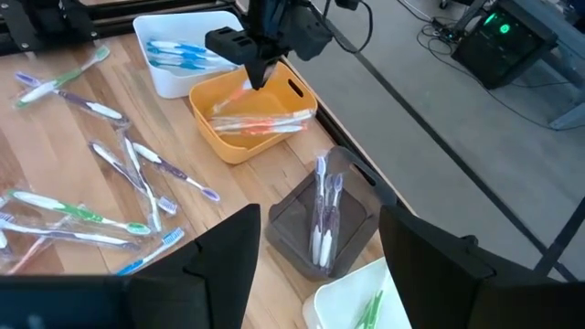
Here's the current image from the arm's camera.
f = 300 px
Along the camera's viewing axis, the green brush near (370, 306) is 414 mm out.
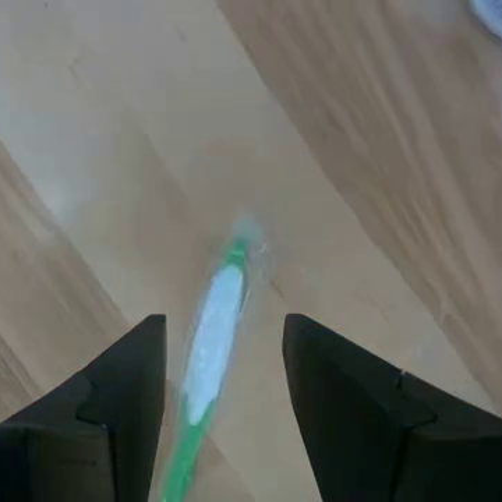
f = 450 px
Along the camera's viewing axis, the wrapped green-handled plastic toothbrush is 169 mm out.
